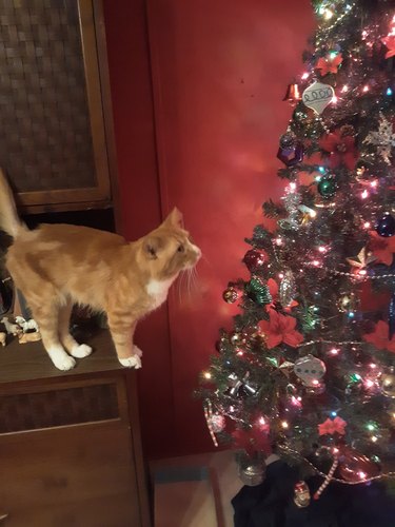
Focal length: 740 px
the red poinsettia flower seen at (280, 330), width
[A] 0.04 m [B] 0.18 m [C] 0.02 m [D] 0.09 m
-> D
